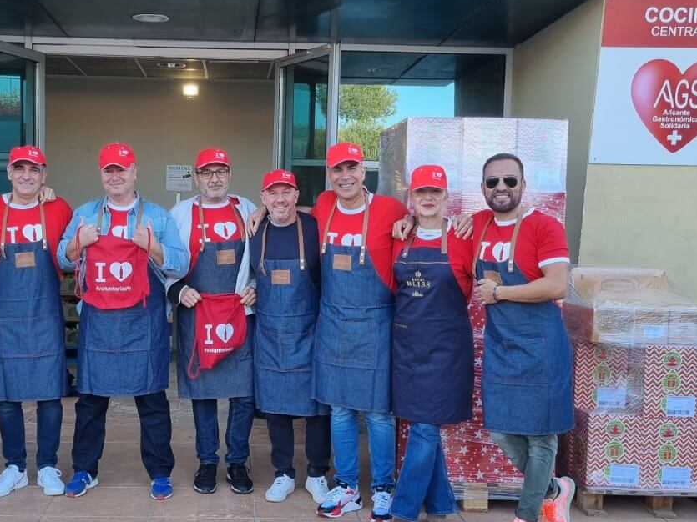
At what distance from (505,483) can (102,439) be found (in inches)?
77.8

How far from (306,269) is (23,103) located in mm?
3514

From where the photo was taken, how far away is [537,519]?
3659 millimetres

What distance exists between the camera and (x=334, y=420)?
3.94 m

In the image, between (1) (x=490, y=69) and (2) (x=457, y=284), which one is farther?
(1) (x=490, y=69)

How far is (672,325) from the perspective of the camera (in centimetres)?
418

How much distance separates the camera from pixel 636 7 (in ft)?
16.9

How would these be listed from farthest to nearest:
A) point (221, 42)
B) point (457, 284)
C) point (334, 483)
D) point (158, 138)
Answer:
point (158, 138) > point (221, 42) > point (334, 483) > point (457, 284)

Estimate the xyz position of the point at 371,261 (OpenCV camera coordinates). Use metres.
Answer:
(0.09, 0.00, 3.74)

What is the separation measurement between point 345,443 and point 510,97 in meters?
3.73

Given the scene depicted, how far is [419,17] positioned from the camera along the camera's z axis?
582cm

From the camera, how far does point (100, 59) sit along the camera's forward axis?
24.9 ft

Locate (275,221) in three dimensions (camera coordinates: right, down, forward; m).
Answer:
(-0.34, -0.18, 3.97)

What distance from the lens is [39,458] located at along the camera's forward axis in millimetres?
4144

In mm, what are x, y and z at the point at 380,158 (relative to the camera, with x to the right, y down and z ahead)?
(175, -581, 4933)

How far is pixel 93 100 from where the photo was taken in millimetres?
8831

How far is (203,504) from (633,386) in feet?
6.94

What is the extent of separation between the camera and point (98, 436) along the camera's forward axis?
13.6ft

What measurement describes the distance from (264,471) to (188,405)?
1.93m

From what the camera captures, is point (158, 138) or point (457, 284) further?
point (158, 138)

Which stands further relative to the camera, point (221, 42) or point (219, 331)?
point (221, 42)

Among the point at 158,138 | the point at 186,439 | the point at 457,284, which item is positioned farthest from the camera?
the point at 158,138

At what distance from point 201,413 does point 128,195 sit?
1.13 m
